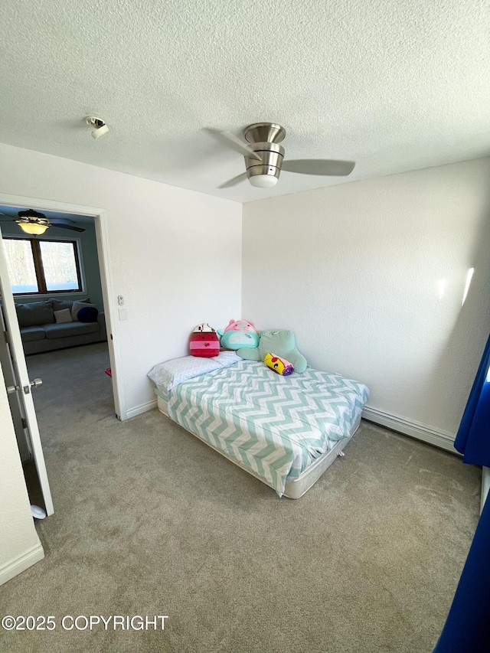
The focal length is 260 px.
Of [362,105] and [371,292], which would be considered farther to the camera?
[371,292]

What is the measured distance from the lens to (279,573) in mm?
1423

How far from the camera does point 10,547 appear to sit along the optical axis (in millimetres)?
1383

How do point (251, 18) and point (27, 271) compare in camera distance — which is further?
point (27, 271)

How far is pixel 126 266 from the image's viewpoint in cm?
262

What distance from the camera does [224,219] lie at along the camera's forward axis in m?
3.46

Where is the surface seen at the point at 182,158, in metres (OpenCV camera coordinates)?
(-0.49, -1.32, 2.08)

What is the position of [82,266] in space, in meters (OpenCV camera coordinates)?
(-3.85, -1.41, 6.26)

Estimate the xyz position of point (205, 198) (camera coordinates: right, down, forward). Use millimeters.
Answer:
(-477, -1546, 3195)

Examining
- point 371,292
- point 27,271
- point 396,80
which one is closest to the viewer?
point 396,80

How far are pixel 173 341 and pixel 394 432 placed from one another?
8.47 feet

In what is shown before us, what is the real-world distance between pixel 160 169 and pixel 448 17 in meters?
2.08

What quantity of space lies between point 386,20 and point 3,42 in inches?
55.8

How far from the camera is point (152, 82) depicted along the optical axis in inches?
48.7

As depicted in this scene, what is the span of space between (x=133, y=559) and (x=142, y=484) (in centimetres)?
56

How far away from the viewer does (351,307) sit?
2807 millimetres

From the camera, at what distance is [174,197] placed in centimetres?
289

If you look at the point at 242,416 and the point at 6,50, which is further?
the point at 242,416

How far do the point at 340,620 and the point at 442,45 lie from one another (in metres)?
2.48

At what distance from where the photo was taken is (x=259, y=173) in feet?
5.49

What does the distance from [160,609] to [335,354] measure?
2486 mm

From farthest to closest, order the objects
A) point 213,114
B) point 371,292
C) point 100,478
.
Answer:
point 371,292 > point 100,478 > point 213,114

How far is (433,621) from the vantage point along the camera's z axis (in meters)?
1.23
